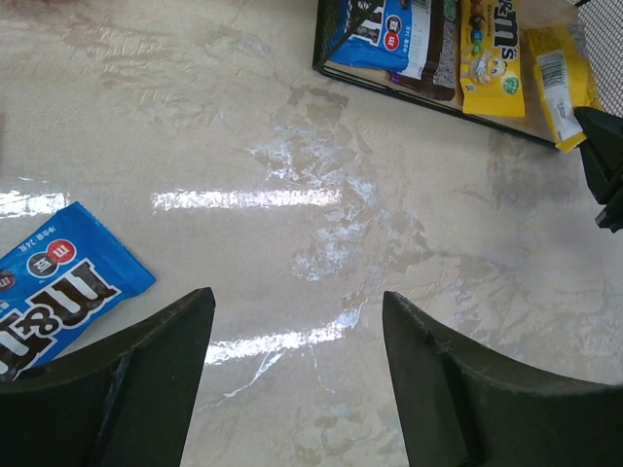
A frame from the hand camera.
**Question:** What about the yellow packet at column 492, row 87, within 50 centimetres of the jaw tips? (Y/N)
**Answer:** Y

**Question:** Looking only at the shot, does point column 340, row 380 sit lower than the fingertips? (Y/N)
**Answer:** Y.

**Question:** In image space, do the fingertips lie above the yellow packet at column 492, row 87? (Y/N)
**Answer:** N.

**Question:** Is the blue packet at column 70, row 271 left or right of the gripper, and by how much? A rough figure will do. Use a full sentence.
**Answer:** Seen from the wrist camera, the blue packet at column 70, row 271 is offset from the fingertips by 13 centimetres left.

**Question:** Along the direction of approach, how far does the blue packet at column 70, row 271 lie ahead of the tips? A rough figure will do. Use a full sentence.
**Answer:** Counting only the direction the gripper points, the blue packet at column 70, row 271 is ahead of the jaw tips by 4 centimetres.

